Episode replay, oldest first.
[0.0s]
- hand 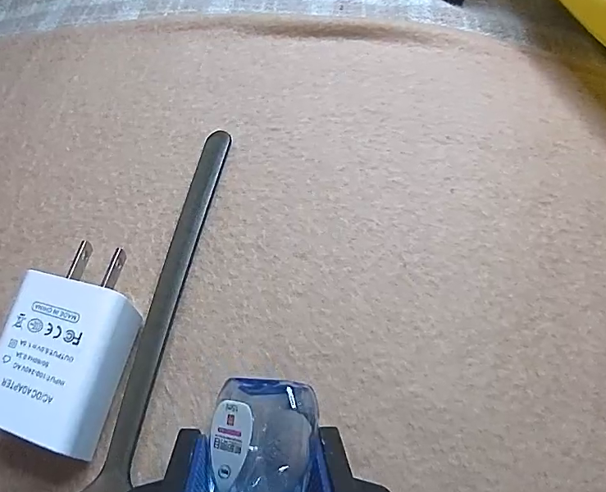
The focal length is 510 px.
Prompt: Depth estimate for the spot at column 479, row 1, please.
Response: About 0.233 metres.

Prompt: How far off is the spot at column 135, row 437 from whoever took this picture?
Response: About 0.129 metres.

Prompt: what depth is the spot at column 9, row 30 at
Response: About 0.236 metres.

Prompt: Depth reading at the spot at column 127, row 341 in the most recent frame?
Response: About 0.134 metres.

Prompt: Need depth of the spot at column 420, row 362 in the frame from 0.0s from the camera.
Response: About 0.142 metres.

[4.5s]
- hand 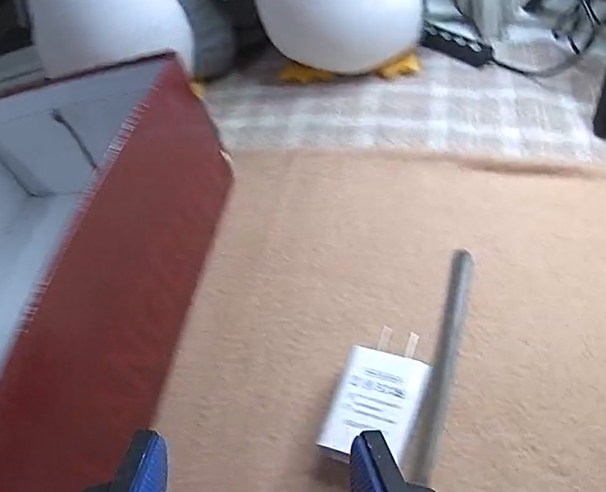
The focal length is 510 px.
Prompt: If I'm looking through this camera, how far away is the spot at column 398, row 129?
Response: About 0.328 metres.

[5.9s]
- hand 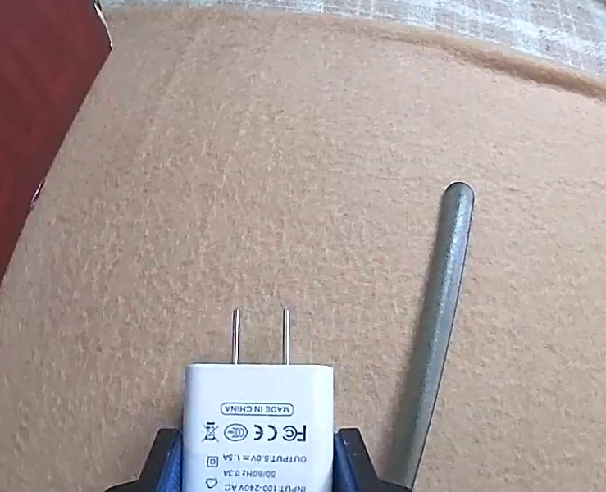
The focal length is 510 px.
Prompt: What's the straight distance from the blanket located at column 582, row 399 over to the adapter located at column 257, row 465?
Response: About 0.097 metres.

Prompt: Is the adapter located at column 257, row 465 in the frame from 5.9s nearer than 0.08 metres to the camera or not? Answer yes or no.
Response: No.

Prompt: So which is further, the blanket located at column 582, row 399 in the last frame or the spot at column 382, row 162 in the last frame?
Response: The spot at column 382, row 162 in the last frame.

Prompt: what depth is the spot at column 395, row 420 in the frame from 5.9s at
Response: About 0.126 metres.

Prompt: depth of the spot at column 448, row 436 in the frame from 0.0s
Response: About 0.132 metres.

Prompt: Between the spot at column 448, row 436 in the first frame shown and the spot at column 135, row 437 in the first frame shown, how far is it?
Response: About 0.089 metres.

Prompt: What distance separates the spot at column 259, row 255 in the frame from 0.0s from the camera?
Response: About 0.159 metres.

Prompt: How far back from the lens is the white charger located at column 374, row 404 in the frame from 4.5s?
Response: About 0.197 metres.

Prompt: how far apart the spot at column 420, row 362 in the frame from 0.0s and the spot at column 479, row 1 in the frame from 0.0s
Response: About 0.196 metres.

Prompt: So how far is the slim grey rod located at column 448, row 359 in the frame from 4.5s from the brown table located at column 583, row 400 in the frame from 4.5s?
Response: About 0.069 metres.

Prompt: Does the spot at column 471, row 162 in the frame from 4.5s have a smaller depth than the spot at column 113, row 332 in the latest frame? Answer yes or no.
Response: No.

